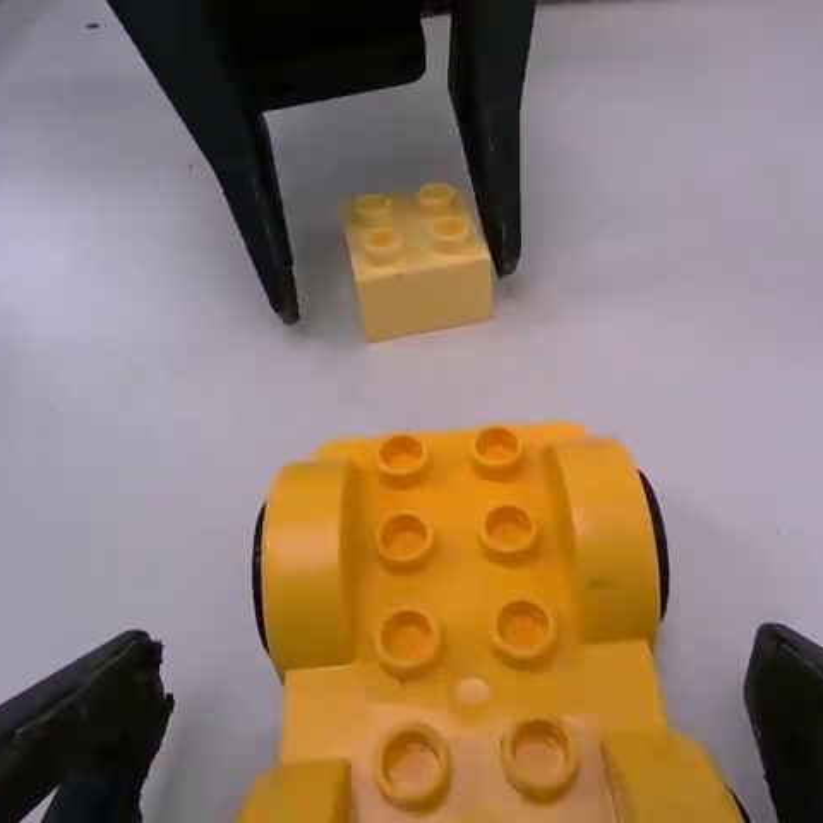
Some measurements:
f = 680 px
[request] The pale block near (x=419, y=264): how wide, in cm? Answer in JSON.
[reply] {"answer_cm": 3.1}
